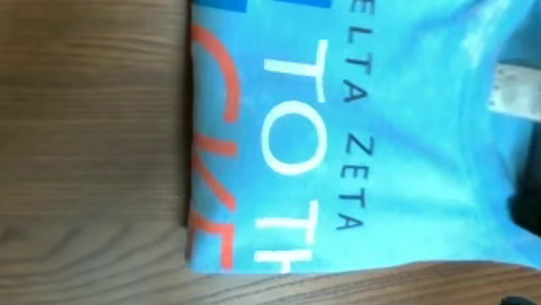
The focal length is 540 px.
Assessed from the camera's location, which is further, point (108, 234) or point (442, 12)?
point (108, 234)

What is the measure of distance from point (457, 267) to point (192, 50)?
0.760 feet

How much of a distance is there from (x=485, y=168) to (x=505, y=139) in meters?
0.020

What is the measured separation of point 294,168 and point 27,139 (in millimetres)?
149

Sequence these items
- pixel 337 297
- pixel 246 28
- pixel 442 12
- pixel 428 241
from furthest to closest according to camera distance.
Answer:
pixel 337 297 → pixel 428 241 → pixel 442 12 → pixel 246 28

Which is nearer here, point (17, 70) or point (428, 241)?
point (17, 70)

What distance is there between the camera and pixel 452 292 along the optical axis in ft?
1.231

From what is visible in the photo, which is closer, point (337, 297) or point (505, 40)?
point (505, 40)

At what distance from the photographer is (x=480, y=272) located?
374 millimetres

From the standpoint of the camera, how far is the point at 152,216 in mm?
319

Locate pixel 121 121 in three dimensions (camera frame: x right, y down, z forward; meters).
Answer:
(-0.084, -0.018, 0.298)

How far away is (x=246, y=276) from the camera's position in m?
0.344

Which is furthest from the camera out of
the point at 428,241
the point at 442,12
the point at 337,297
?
the point at 337,297

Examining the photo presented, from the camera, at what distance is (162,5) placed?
282mm

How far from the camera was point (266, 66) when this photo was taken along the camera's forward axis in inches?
10.60

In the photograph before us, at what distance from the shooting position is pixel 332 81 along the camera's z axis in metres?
0.279

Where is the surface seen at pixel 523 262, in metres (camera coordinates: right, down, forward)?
(0.150, 0.065, 0.330)

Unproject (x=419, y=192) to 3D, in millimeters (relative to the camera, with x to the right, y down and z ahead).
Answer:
(82, 21, 302)

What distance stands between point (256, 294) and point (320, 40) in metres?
0.170

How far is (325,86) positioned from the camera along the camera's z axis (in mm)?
279

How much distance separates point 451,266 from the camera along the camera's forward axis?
1.208 feet

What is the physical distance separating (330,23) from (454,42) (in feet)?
0.230

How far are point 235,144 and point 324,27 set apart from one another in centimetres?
7.5
